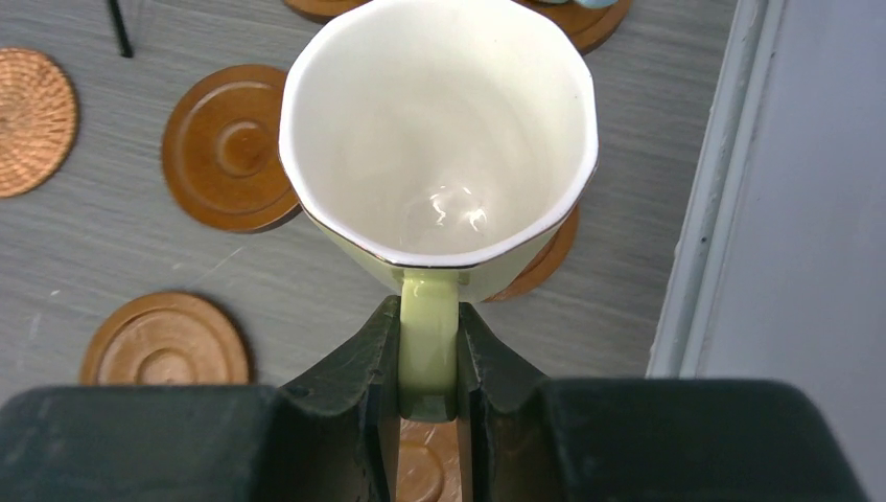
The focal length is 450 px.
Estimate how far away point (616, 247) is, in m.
0.266
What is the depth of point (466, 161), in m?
0.167
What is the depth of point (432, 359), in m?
0.114
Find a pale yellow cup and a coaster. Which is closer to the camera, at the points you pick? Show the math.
Pale yellow cup: at (438, 124), depth ≈ 15.7 cm
Coaster: at (229, 183), depth ≈ 28.4 cm
Comparison: 15.7 < 28.4
Closer: pale yellow cup
